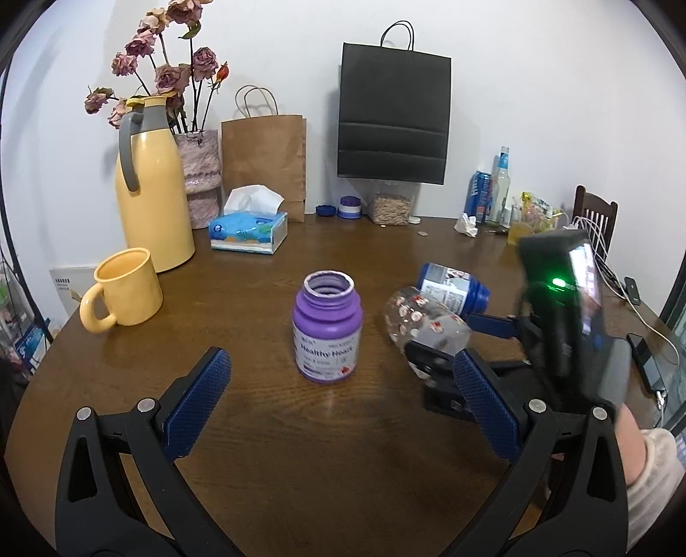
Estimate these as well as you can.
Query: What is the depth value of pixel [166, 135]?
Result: The camera is 32.9 centimetres from pixel [166, 135].
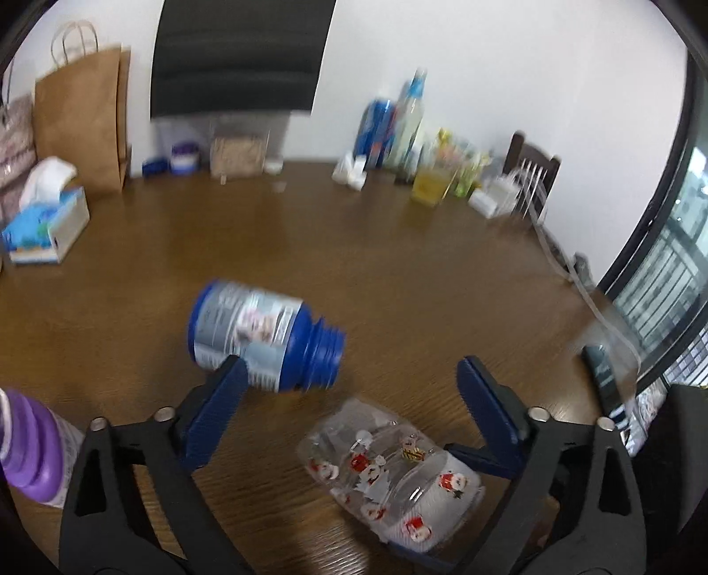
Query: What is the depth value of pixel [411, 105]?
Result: The camera is 51.6 centimetres from pixel [411, 105].
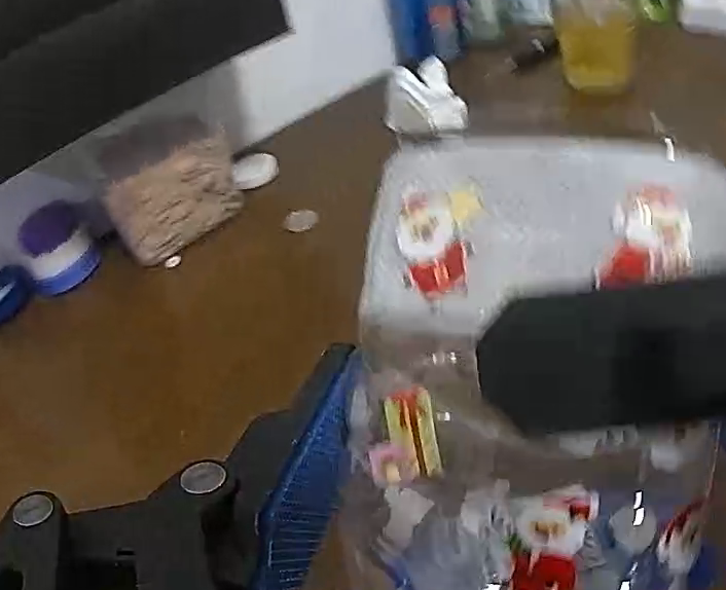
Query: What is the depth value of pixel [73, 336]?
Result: The camera is 40.9 centimetres from pixel [73, 336].
